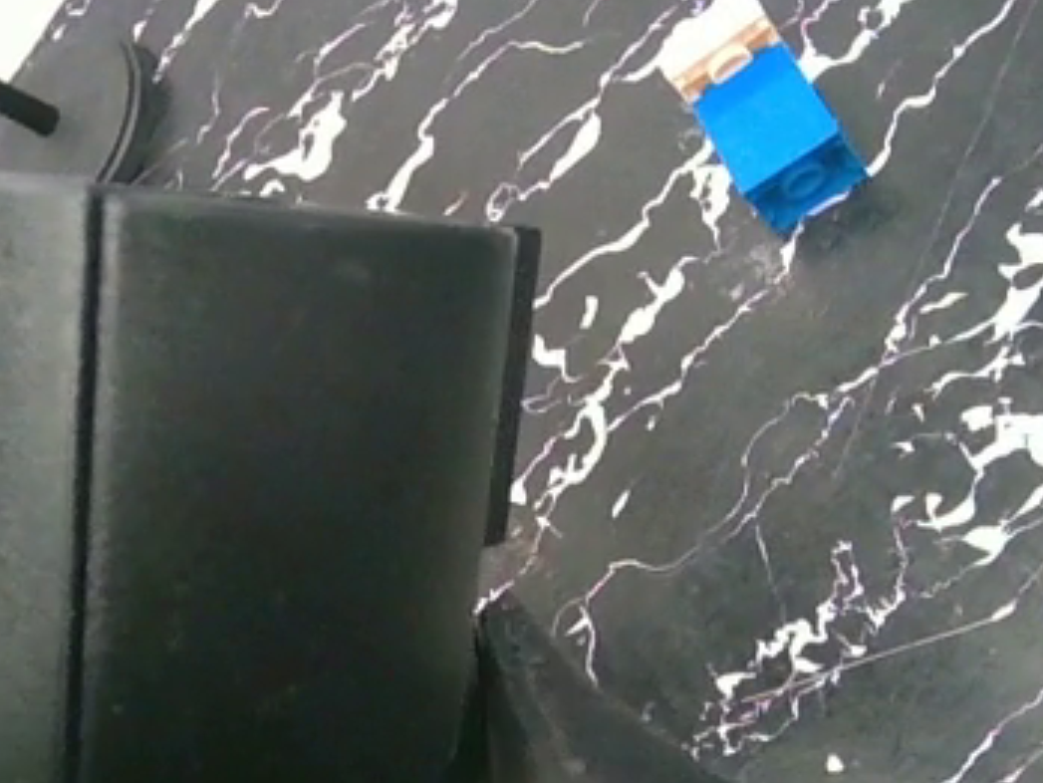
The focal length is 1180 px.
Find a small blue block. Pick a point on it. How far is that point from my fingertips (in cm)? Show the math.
Where the fingertips would meet: pixel (336, 622), depth ≈ 14.9 cm
Small blue block: pixel (769, 124), depth ≈ 34.4 cm
Ahead = object depth − fingertip depth = 34.4 − 14.9 = 19.5 cm
Right of the fingertips ≈ 12.6 cm
Down from the fingertips ≈ -12.1 cm
Total distance = √(ahead² + right² + down²) = √(19.5² + 12.6² + (-12.1)²) = 26.2 cm
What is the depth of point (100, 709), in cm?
7.5
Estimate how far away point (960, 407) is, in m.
0.325
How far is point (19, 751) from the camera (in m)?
0.076
